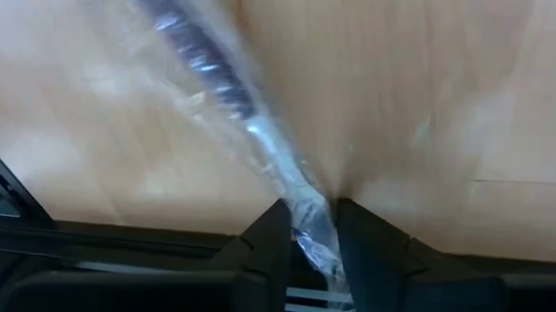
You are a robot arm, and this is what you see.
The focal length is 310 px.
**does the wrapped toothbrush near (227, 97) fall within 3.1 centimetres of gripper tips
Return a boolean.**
False

